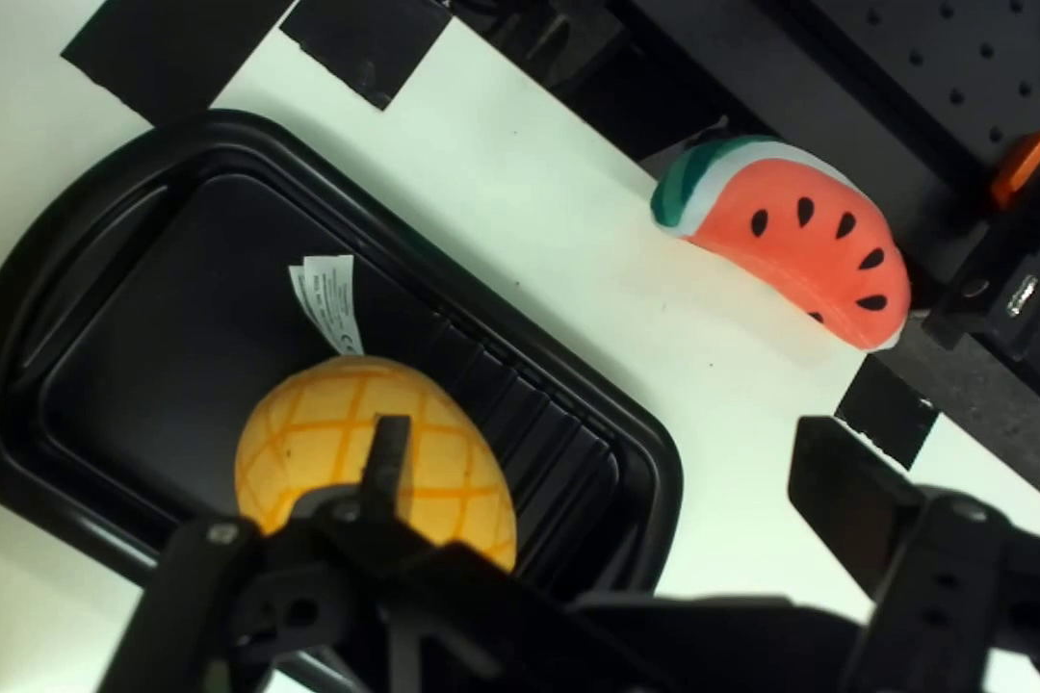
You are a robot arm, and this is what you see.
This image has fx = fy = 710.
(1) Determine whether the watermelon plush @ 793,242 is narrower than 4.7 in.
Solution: Yes.
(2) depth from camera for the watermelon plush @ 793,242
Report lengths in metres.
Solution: Estimated at 0.267 m.
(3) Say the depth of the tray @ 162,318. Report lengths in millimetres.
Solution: Looks like 261 mm.
